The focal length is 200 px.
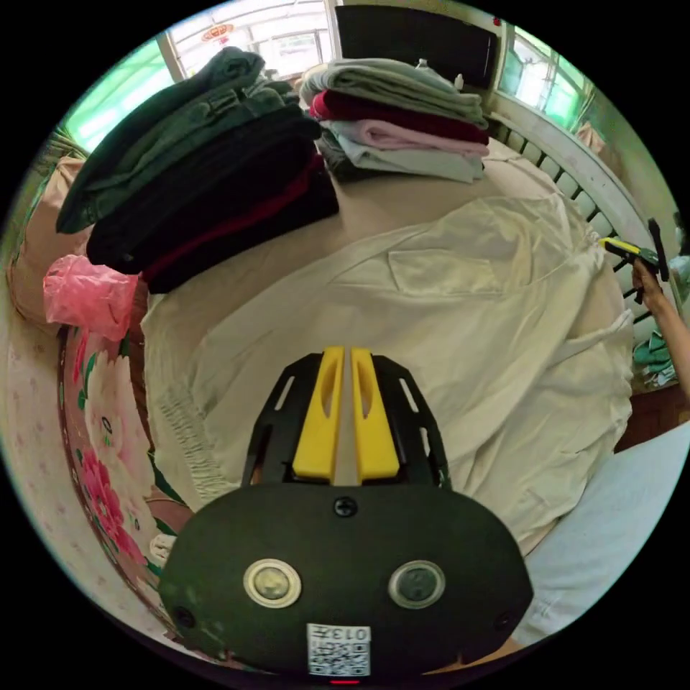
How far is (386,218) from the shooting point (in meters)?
0.248

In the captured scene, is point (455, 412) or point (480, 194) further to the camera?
point (480, 194)

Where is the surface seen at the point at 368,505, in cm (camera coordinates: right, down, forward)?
(0.5, 4.2, 4.5)

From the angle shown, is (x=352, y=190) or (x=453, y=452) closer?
(x=453, y=452)

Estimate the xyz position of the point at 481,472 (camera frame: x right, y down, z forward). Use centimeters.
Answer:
(13.3, 12.3, 15.6)

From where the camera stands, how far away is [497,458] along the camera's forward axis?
160 millimetres

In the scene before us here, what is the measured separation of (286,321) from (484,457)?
0.254m

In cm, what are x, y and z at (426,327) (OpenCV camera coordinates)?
(8.0, -2.3, 19.8)

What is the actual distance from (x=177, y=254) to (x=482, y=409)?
410 mm

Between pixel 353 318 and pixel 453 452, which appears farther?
pixel 353 318

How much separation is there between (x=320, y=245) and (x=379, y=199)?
0.126 metres

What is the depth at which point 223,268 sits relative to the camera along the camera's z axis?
24.5 centimetres

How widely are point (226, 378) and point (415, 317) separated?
222 mm

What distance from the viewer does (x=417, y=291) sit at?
20.7cm

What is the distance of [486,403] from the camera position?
0.165 meters

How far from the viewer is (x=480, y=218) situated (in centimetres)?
21.6

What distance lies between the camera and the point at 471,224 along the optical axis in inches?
8.35

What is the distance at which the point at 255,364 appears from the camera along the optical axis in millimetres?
212

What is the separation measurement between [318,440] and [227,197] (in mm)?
266

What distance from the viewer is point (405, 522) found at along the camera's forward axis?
0.041 m

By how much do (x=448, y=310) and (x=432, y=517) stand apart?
198mm
